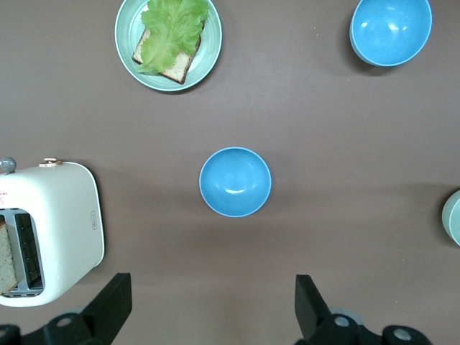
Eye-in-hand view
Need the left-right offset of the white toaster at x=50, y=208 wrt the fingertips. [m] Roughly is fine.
left: 0.27 m

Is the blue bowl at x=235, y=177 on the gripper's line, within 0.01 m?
no

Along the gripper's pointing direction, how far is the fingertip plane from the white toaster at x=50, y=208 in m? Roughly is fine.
0.26 m

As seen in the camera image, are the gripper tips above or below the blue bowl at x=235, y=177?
below

